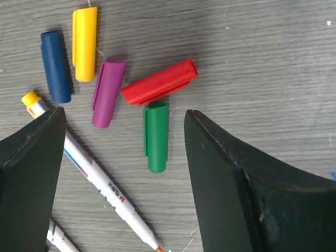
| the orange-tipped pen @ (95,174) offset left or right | Left by 1.8 centimeters. |
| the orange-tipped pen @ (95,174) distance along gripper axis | 0.6 centimeters. |
